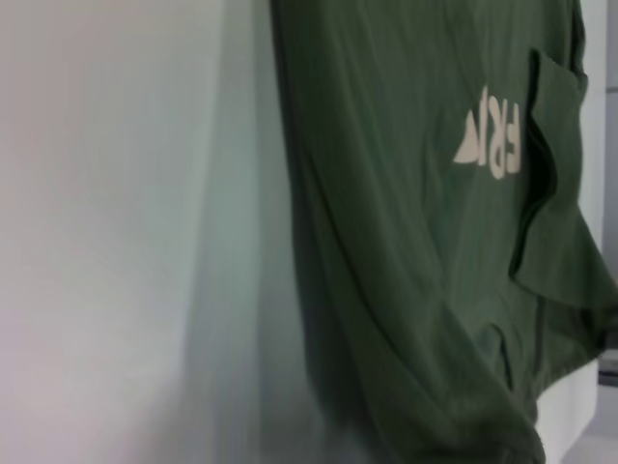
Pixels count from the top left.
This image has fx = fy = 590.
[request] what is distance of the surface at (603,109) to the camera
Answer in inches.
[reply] About 32.2 inches from the camera.
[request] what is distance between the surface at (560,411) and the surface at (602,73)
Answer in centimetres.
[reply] Estimated: 48.1 centimetres.
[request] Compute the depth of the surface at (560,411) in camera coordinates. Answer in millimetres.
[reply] I'd estimate 554 millimetres.
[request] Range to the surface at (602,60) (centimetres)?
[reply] Estimated at 79.6 centimetres.
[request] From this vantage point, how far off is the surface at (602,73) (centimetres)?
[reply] About 79.8 centimetres from the camera.
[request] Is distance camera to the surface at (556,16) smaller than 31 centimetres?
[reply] No
